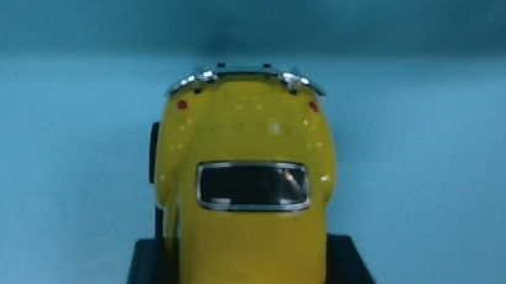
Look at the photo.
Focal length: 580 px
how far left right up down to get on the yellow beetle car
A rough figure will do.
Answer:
2 mm to the left / 39 mm up.
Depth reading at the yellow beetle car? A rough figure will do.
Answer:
About 138 mm.
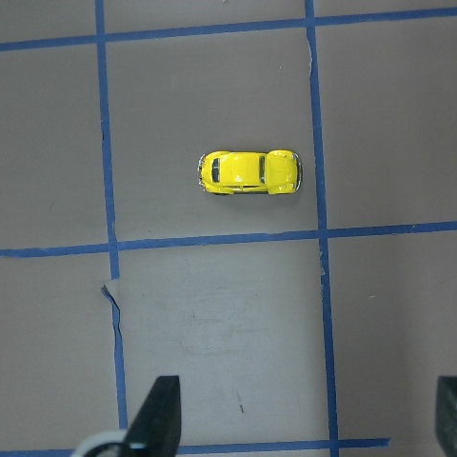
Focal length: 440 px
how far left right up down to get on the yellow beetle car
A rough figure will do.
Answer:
60 mm to the left / 84 mm up.
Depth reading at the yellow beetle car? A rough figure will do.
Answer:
About 469 mm.
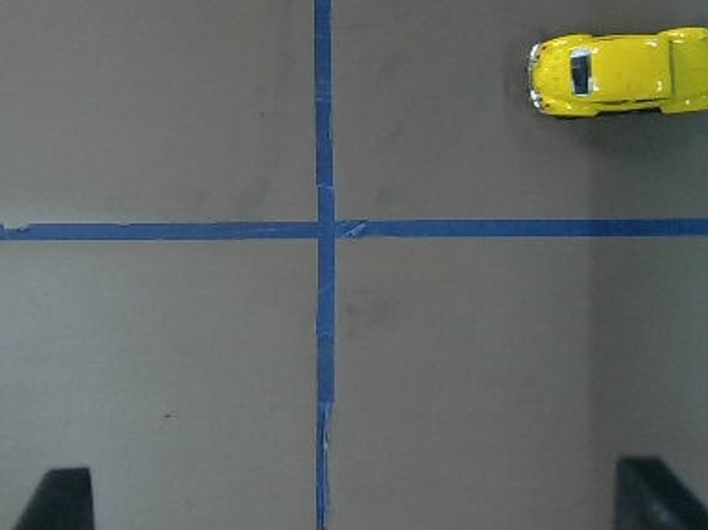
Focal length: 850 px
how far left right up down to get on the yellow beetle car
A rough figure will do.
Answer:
200 mm to the right / 85 mm up.
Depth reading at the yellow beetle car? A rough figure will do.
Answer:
About 473 mm.
